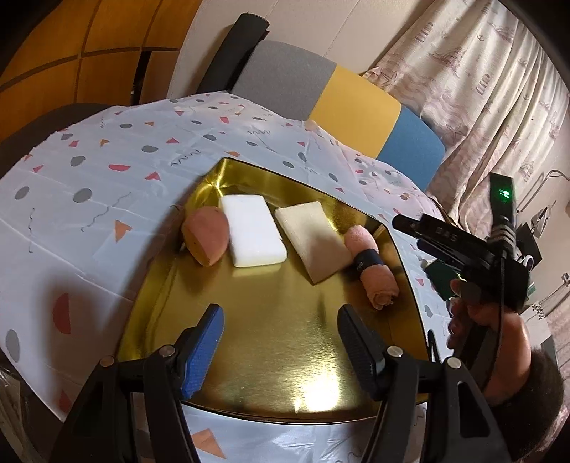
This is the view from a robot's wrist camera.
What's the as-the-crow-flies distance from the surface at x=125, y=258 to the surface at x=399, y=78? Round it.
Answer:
Roughly 139 cm.
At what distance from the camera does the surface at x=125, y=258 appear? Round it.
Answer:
Roughly 18 cm.
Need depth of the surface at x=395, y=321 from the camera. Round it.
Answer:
Roughly 25 cm.
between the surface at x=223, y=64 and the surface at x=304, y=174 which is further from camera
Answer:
The surface at x=223, y=64.
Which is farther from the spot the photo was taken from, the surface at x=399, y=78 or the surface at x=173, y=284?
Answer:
The surface at x=399, y=78.
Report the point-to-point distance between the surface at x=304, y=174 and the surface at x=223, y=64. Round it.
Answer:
Roughly 89 cm.
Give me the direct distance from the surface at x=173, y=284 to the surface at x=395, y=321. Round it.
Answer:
Roughly 26 cm.
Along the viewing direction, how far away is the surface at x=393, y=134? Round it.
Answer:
Roughly 87 cm.
